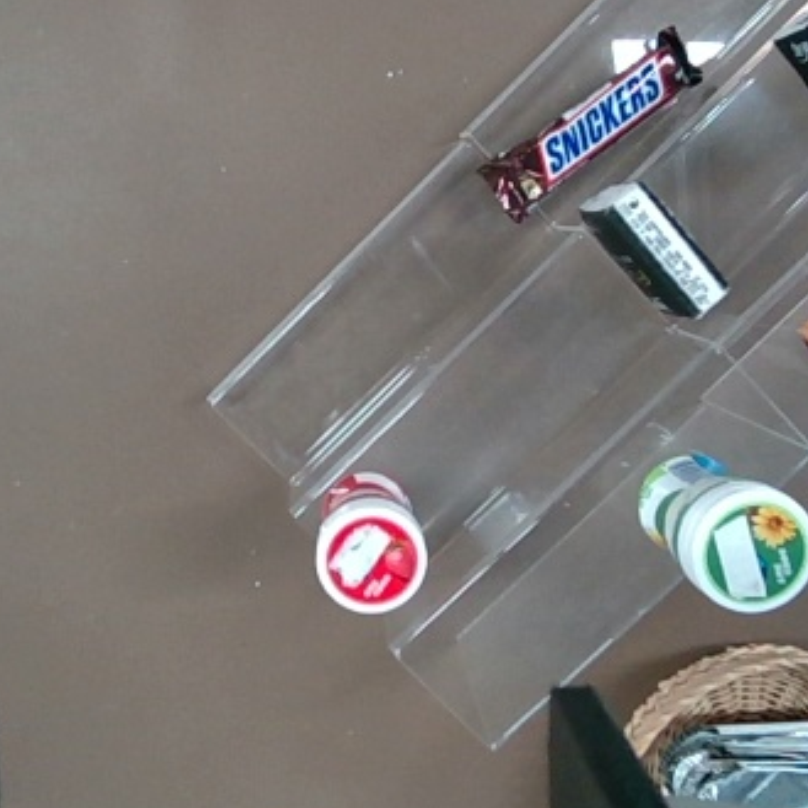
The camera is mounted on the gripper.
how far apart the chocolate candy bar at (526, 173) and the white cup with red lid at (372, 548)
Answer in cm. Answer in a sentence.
The chocolate candy bar at (526, 173) and the white cup with red lid at (372, 548) sit about 22.5 centimeters from each other.
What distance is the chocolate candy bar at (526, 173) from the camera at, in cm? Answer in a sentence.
The distance from the camera to the chocolate candy bar at (526, 173) is 52.6 centimeters.
